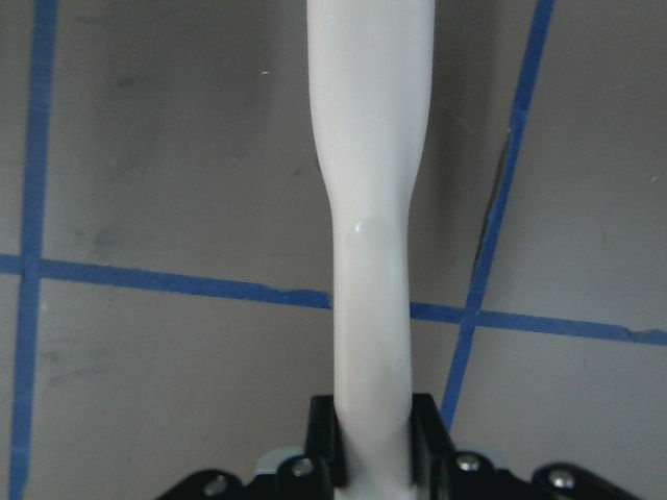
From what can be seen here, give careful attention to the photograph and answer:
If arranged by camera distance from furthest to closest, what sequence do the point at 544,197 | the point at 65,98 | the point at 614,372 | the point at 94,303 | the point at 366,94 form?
the point at 614,372 > the point at 544,197 > the point at 94,303 > the point at 65,98 > the point at 366,94

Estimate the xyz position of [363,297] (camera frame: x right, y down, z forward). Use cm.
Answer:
(0.9, 1.4, 15.2)

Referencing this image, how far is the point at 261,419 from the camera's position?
27.6cm

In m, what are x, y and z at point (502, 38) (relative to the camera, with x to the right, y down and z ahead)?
(0.085, -0.108, 0.244)

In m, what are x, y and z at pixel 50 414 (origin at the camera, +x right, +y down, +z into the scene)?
(-0.152, 0.087, 0.258)

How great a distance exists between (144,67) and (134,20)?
0.02 m

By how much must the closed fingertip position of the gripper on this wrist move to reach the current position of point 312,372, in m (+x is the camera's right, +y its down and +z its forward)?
(-0.025, 0.011, 0.114)

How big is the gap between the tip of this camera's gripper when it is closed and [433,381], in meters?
0.14

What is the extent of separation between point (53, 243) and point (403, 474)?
0.647 ft

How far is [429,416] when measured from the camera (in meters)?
0.14

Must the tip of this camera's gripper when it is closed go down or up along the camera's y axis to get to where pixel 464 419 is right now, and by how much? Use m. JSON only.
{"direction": "down", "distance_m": 0.045}

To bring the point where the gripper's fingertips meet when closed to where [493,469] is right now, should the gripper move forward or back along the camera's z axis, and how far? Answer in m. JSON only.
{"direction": "back", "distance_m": 0.048}

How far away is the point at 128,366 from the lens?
258mm

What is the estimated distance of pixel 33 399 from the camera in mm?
255

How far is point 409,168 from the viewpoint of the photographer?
0.16m

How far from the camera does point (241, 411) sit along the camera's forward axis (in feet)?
0.90

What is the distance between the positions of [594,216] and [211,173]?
21.4 centimetres

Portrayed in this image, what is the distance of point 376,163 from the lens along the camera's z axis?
0.16 m

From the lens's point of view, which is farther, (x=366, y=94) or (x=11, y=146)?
(x=11, y=146)

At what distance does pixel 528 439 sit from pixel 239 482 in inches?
9.92

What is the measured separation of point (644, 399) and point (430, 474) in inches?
10.21

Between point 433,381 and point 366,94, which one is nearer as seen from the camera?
point 366,94

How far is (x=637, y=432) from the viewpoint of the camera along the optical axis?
1.044 feet

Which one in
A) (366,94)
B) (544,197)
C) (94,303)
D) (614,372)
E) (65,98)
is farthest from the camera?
(614,372)

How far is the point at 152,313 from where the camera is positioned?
0.25 metres

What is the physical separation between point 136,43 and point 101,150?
0.05 meters

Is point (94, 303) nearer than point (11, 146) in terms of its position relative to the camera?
No
